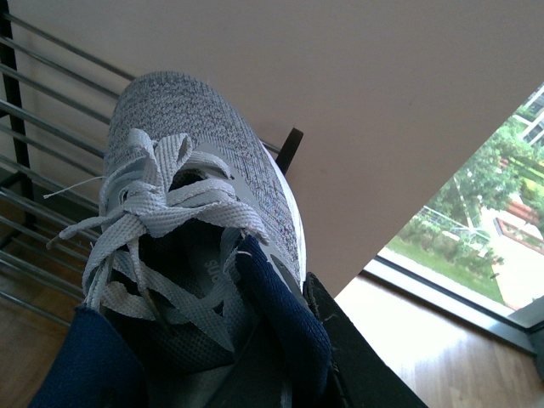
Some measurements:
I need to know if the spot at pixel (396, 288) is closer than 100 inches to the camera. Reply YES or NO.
YES
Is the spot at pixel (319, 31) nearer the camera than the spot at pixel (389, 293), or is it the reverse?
The spot at pixel (319, 31)
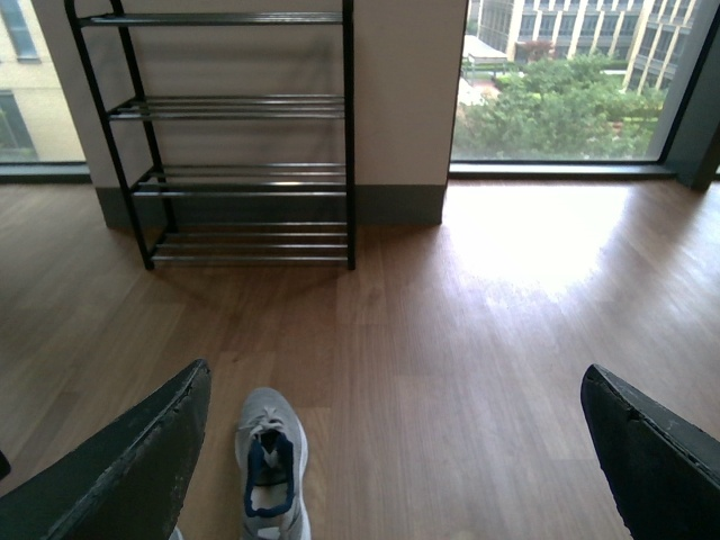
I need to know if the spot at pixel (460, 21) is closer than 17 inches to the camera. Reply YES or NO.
NO
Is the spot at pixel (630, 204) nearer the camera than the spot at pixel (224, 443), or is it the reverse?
The spot at pixel (224, 443)
